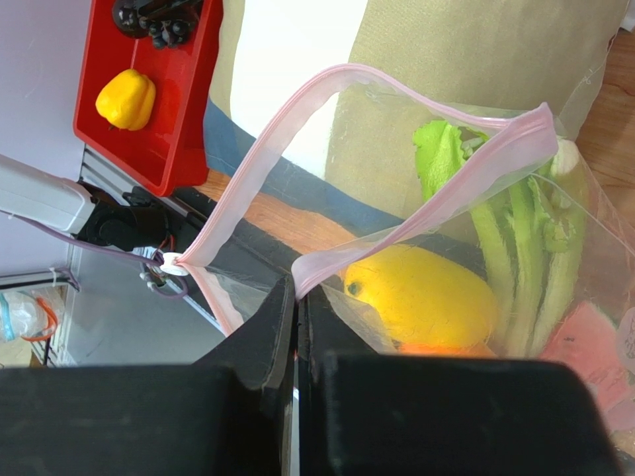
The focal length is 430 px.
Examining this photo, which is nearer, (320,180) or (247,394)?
(247,394)

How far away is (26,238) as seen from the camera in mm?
812

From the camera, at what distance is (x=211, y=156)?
536 millimetres

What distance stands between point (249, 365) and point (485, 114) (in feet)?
0.81

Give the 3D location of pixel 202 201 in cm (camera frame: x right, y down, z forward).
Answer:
(-17.1, -5.3, 62.4)

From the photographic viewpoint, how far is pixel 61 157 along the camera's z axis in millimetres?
796

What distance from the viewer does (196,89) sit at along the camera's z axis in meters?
0.51

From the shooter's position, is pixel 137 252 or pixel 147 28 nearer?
pixel 147 28

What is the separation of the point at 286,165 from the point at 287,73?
0.07 m

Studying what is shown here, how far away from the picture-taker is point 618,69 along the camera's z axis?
12.81 inches

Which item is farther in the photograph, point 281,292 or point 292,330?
point 281,292

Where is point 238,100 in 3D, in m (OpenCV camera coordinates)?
(-0.073, -0.126, 0.388)

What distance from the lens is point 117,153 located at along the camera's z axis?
628mm

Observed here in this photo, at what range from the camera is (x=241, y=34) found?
0.37m

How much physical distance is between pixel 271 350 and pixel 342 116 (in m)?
0.24

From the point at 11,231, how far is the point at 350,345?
0.92 metres

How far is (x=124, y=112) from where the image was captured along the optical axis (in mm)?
637
